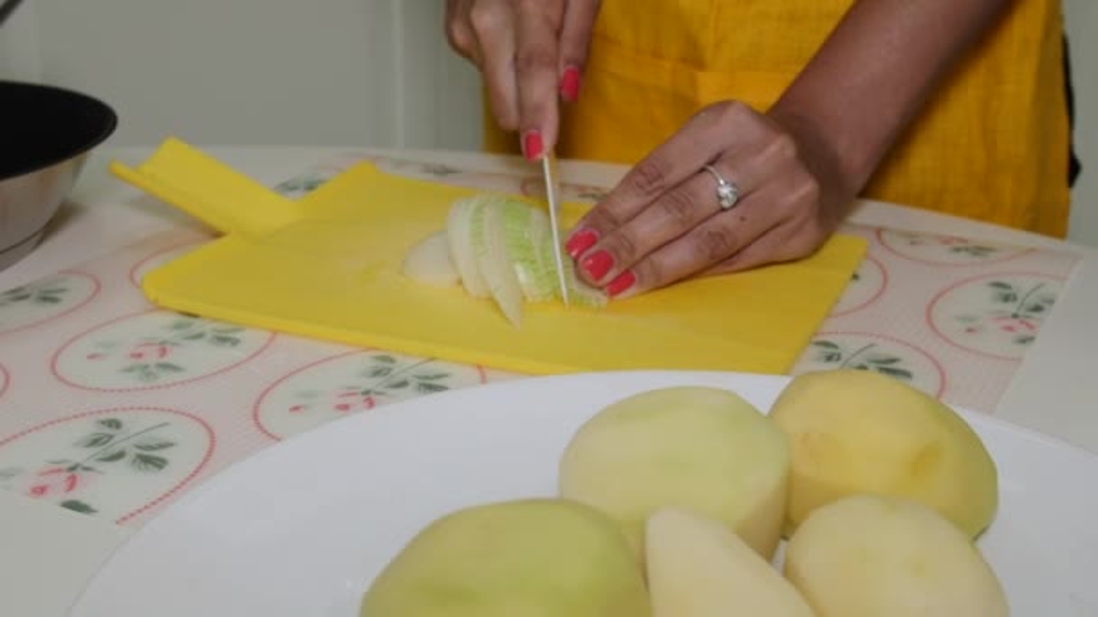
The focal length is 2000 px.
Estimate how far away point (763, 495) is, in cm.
60.9
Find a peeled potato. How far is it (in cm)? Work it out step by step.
Location: (681, 462)
Opposite edges: (566, 450), (788, 475)
Span in the image = √((788 − 566)² + (475 − 450)²) = 223 px
Physical span ≈ 6.9 cm
Distance = focal length × physical span ÷ span in the image = 2000 × 6.9 ÷ 223 = 61.9 cm
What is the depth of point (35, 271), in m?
0.922
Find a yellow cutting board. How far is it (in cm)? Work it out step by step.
Location: (398, 313)
Opposite edges: (111, 166), (809, 334)
Span in the image = √((809 − 111)² + (334 − 166)²) = 718 px
Physical span ≈ 31.8 cm
Distance = focal length × physical span ÷ span in the image = 2000 × 31.8 ÷ 718 = 88.6 cm
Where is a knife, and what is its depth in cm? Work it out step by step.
Location: (555, 217)
Opposite edges: (548, 152), (566, 305)
Span in the image = √((566 − 548)² + (305 − 152)²) = 154 px
Physical span ≈ 7.2 cm
Distance = focal length × physical span ÷ span in the image = 2000 × 7.2 ÷ 154 = 93.5 cm
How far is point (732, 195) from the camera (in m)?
0.932
